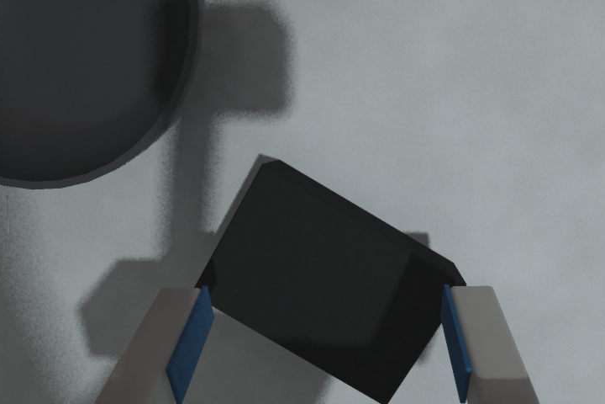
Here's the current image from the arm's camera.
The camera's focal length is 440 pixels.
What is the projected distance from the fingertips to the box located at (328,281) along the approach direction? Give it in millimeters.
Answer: 28 millimeters.
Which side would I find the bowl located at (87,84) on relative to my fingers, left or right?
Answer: Left.
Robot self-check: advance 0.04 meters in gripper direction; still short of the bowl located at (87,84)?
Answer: Yes.
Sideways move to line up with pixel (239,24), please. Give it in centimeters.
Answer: Left: 4.1 centimeters.
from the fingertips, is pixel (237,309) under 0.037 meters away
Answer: No.
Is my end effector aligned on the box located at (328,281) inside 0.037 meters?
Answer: Yes.
